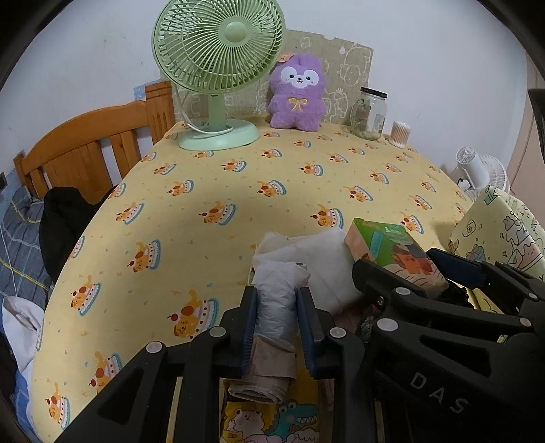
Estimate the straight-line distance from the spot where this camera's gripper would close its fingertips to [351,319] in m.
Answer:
0.059

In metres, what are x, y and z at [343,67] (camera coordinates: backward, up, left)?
(-0.420, 0.478, -0.192)

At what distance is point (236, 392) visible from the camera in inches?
3.09

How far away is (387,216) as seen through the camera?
9.17 inches

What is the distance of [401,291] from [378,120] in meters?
0.531

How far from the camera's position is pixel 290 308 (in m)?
0.111

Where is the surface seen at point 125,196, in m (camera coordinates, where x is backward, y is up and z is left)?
(-0.235, 0.059, 0.209)

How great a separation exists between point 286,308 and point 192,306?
2.95 inches

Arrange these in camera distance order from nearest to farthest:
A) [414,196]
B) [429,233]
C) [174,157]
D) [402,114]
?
1. [429,233]
2. [414,196]
3. [174,157]
4. [402,114]

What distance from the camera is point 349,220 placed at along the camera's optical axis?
0.728 feet

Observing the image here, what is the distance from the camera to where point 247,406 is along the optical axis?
0.263 feet

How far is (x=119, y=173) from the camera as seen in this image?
1.828 feet

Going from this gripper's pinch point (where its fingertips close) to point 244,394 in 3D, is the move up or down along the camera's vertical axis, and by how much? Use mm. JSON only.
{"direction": "down", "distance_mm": 42}

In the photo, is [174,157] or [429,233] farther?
[174,157]

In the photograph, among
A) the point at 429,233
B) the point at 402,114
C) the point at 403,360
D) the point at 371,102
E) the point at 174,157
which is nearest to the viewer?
the point at 403,360

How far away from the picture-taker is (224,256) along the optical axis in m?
0.177

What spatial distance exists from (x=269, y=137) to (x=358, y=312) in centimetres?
38.2

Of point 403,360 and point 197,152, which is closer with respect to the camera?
point 403,360

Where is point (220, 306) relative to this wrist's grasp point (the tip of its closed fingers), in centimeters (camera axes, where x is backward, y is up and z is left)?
(-1.3, -1.5, 3.9)

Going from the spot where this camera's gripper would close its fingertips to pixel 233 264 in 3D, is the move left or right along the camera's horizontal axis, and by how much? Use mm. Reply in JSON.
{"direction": "left", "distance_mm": 34}

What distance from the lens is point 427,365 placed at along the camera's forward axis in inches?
1.45

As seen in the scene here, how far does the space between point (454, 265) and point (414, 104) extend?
2.244 ft

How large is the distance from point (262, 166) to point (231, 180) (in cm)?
6.0

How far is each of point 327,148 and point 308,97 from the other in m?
0.151

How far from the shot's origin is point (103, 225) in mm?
193

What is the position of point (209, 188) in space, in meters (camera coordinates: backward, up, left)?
(-0.251, 0.063, 0.082)

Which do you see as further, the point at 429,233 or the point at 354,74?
the point at 354,74
